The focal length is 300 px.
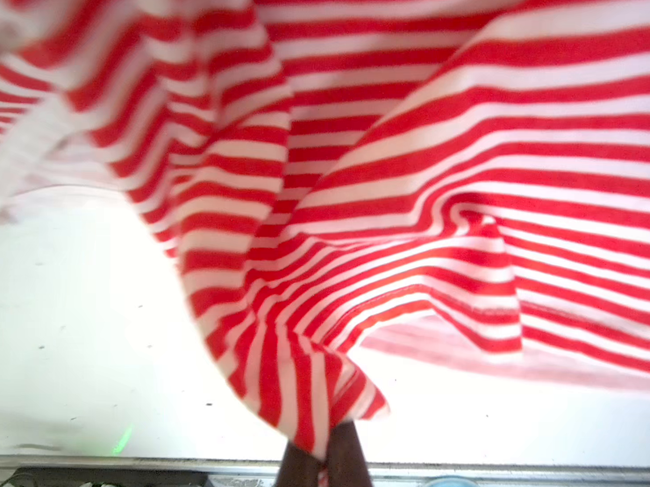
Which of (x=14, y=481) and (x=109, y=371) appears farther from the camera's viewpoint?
(x=14, y=481)

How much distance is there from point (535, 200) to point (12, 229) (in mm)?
239

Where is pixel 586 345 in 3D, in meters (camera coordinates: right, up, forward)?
(0.122, -0.044, 0.139)

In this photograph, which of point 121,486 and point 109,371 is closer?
point 109,371

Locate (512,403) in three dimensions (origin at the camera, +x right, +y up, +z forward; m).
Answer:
(0.121, -0.096, 0.192)

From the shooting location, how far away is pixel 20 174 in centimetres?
12.9

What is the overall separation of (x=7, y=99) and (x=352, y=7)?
0.123 metres

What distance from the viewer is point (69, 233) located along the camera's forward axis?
0.151 metres

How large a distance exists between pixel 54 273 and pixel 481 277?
0.217 meters

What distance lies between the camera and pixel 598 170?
0.318ft

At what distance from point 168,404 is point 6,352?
0.116 m

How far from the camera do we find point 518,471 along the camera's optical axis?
231 millimetres

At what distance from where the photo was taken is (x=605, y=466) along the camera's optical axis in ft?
0.726

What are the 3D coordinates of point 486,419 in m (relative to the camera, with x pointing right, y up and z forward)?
(0.111, -0.113, 0.204)

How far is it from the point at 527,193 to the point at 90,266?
20.8cm

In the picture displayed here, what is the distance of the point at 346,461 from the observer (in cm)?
6.7

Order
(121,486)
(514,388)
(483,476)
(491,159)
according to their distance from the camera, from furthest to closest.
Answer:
(121,486), (483,476), (514,388), (491,159)

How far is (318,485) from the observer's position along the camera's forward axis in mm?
63

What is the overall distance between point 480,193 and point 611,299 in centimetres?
7.6

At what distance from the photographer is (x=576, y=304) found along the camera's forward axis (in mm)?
127

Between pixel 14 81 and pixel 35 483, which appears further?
pixel 35 483

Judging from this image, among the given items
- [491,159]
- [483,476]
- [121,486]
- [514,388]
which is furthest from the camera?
[121,486]

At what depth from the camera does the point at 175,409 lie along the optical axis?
0.753ft
